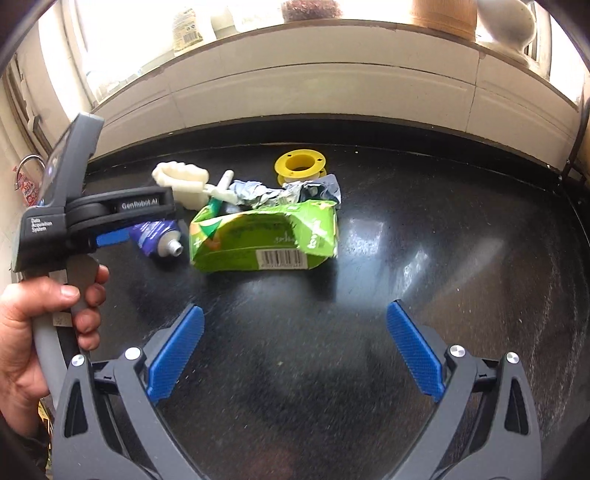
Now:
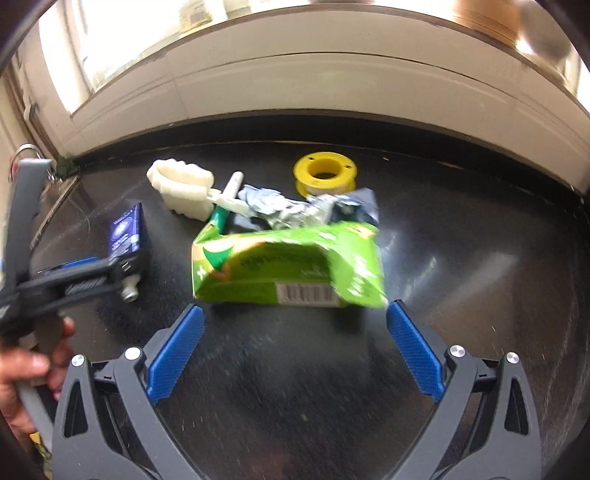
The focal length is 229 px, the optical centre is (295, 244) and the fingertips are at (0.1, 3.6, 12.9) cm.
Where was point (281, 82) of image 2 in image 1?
[266, 92]
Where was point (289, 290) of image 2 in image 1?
[267, 254]
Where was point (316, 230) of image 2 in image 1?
[286, 206]
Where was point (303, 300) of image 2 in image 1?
[278, 263]
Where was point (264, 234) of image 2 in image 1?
[246, 211]
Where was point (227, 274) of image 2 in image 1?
[217, 243]
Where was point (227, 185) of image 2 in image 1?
[220, 181]
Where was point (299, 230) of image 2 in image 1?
[273, 208]
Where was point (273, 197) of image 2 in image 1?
[255, 187]
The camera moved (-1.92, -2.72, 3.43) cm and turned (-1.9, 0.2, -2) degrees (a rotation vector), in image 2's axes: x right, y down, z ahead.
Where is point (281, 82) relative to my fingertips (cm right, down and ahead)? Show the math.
Same point in image 1: (266, 92)
Lens distortion: too large to triangulate
Estimated depth: about 21.9 cm
Right of the camera: about -1.7 cm
Down from the camera: about -18.9 cm
From the fingertips = (right, down, depth) - fingertips = (-1.7, -18.9, 21.9) - (0.1, 3.6, 12.9) = (-1.8, -22.5, 9.0) cm
Would the fingertips close on that exact spot? no
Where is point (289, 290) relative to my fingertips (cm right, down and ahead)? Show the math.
Same point in image 1: (267, 254)
Lens distortion: small
Corrected for the turn = (267, 254) rotated by (1.9, -0.2, 2) degrees = (266, 245)
Disparity in y = 245 - 290 = -45 px
Pixels from centre = 245 - 244 = 1 px
Depth = (focal length * move down - pixels from centre * move ahead) / disparity = (229 * (-2.72) - 1 * 3.43) / (-45) = (-622.88 - 3.43) / (-45) = -626.31 / (-45) = 13.9 cm
Right of the camera = (x - centre x) * depth / focal length = (289 - 295) * 13.9 / 229 = -0.4 cm
Down from the camera = (y - centre y) * depth / focal length = (290 - 244) * 13.9 / 229 = 2.8 cm
From the fingertips = (right, down, depth) - fingertips = (-0.4, 2.8, 13.9) - (0.1, 3.6, 12.9) = (-0.5, -0.8, 1.0) cm
Would the fingertips close on that exact spot? maybe
